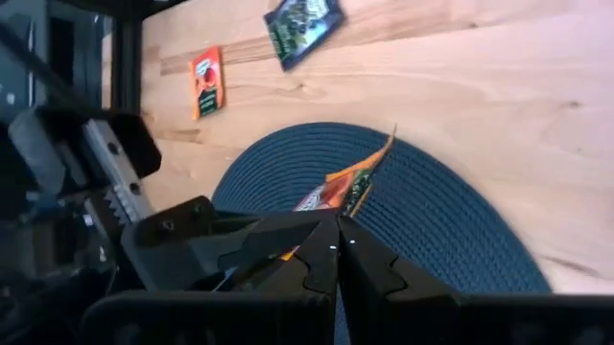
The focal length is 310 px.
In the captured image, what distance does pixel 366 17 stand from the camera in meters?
0.245

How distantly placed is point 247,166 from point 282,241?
0.726 feet

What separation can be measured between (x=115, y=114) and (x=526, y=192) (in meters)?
0.230

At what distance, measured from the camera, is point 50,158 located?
11.8 cm

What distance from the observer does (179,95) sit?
42.7 cm

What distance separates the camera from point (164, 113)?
0.454 meters

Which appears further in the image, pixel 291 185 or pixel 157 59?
pixel 157 59

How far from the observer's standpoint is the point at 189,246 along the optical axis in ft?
0.404

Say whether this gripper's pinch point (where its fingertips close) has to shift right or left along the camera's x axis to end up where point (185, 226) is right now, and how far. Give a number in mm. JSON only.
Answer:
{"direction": "left", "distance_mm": 64}

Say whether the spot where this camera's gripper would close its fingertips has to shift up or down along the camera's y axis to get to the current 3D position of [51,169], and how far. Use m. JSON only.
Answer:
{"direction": "up", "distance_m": 0.022}

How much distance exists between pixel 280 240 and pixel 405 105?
0.152 meters

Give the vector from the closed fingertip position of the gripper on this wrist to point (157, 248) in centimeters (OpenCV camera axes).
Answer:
(-6.8, 0.8, 0.7)

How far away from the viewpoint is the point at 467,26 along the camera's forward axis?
0.199 meters

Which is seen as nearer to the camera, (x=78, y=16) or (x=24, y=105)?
(x=78, y=16)

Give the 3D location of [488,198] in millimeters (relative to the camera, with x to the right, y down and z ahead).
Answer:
(112, 14, 193)

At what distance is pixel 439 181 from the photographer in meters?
0.210

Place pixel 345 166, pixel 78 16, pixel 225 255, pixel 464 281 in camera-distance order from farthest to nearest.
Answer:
pixel 78 16
pixel 345 166
pixel 464 281
pixel 225 255

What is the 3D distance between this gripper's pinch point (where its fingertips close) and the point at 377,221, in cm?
13.8

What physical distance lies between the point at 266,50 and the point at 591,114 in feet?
0.871

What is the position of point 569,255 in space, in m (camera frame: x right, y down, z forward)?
(0.142, 0.044, 0.169)

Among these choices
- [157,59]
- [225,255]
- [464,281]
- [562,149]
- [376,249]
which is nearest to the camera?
[376,249]

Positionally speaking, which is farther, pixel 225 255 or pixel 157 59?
pixel 157 59

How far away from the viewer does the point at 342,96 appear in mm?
260

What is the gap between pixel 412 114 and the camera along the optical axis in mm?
223

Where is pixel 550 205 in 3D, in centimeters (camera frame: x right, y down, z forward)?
(13.6, 1.7, 17.4)

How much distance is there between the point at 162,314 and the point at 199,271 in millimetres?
95

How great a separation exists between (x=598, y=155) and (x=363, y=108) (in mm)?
145
